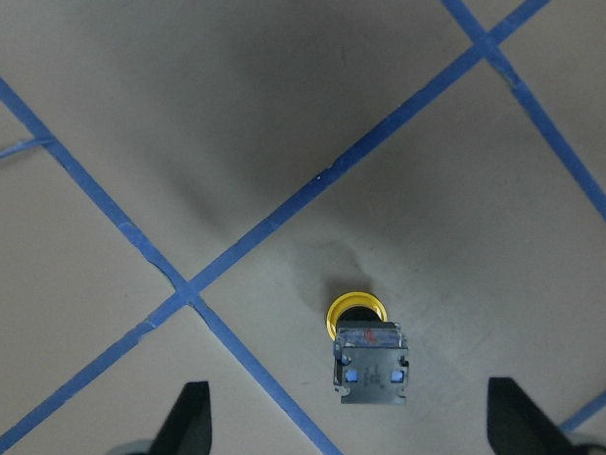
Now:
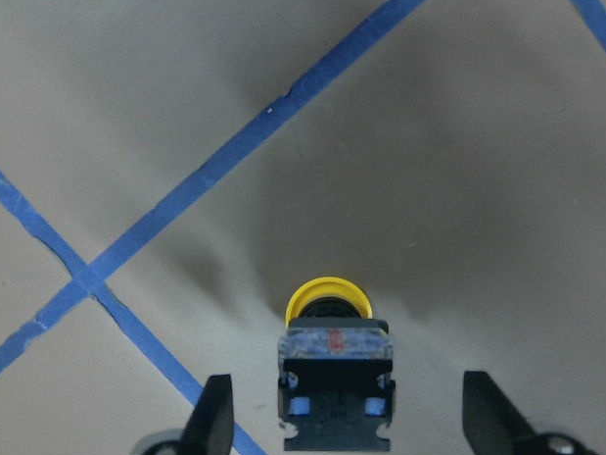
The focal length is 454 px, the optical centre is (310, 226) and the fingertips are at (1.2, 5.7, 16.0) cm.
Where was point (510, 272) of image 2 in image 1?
[481, 290]
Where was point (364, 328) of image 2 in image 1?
[387, 328]
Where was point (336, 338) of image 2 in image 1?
[370, 335]
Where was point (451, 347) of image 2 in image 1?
[441, 341]
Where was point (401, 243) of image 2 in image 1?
[406, 270]
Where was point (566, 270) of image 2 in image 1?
[520, 289]
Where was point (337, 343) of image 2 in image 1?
[372, 338]
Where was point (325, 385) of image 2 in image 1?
[366, 363]
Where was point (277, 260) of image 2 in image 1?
[321, 280]
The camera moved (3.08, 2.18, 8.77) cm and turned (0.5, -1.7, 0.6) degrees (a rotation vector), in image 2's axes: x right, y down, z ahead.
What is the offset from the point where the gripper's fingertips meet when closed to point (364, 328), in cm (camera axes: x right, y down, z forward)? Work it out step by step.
Match in image 1: (387, 328)
Lens distortion: small
Corrected for the turn = (387, 328) rotated by (-0.5, 1.7, -0.6) degrees = (402, 332)
Disparity in x = 402 - 364 = 38 px
Pixels from centre = 402 - 310 = 92 px
Depth = (focal length * move right - pixels from centre * move ahead) / disparity = (454 * 3.08 - 92 * 8.77) / 38 = (1398.32 - 806.84) / 38 = 591.48 / 38 = 15.6 cm
Right of the camera = (x - centre x) * depth / focal length = (364 - 310) * 15.6 / 454 = 1.9 cm
Down from the camera = (y - centre y) * depth / focal length = (328 - 226) * 15.6 / 454 = 3.5 cm
Offset = (right, down, depth) - fingertips = (1.9, 3.5, 15.6) - (1.2, 5.7, 16.0) = (0.7, -2.2, -0.4) cm
If I closed now, would that point be between the fingertips? no
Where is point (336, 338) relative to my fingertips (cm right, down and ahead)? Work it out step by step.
Match in image 1: (370, 335)
Lens distortion: small
Corrected for the turn = (370, 335) rotated by (-0.5, 1.7, -0.6) degrees = (385, 339)
Disparity in x = 385 - 336 = 49 px
Pixels from centre = 385 - 310 = 75 px
Depth = (focal length * move right - pixels from centre * move ahead) / disparity = (454 * 3.08 - 75 * 8.77) / 49 = (1398.32 - 657.75) / 49 = 740.57 / 49 = 15.1 cm
Right of the camera = (x - centre x) * depth / focal length = (336 - 310) * 15.1 / 454 = 0.9 cm
Down from the camera = (y - centre y) * depth / focal length = (338 - 226) * 15.1 / 454 = 3.7 cm
Offset = (right, down, depth) - fingertips = (0.9, 3.7, 15.1) - (1.2, 5.7, 16.0) = (-0.3, -2.0, -0.9) cm
If I closed now, would that point be between the fingertips? no
